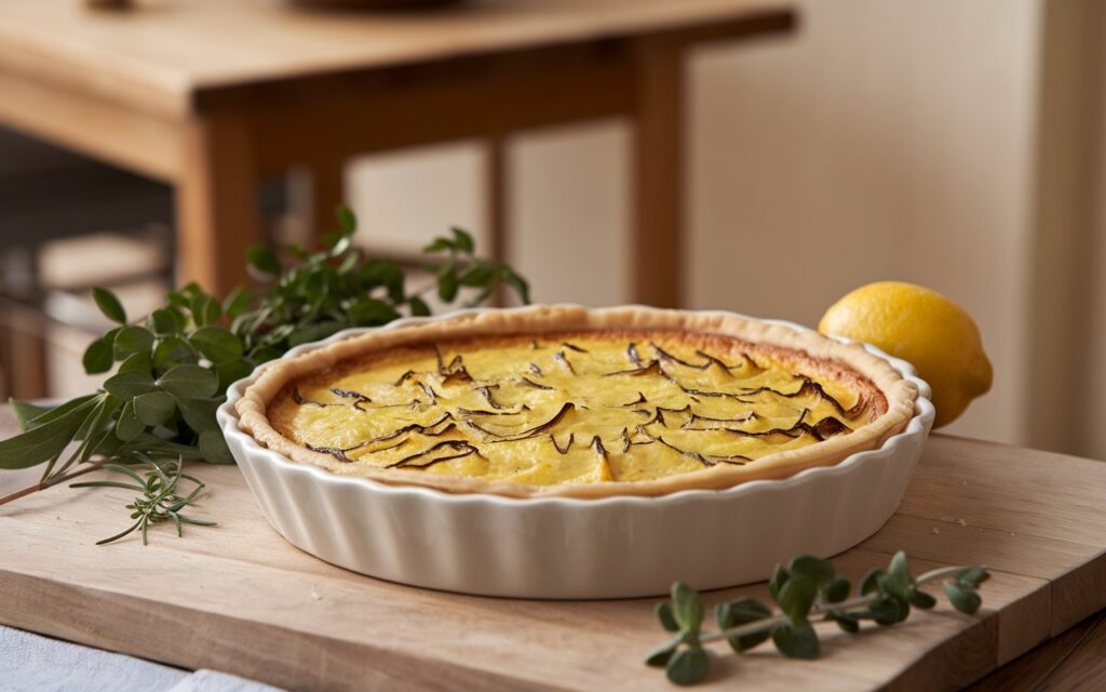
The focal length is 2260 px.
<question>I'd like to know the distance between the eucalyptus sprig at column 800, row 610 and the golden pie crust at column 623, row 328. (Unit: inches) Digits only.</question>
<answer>11.3</answer>
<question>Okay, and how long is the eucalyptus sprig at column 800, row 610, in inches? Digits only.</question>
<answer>4.7</answer>
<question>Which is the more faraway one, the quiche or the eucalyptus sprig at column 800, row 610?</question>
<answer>quiche</answer>
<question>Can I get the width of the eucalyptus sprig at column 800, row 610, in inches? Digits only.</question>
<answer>1.3</answer>
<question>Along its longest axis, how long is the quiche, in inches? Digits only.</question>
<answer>10.9</answer>
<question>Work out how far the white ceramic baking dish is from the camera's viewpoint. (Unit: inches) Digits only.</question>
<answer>31.5</answer>
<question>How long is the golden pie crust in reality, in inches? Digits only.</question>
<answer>11.3</answer>
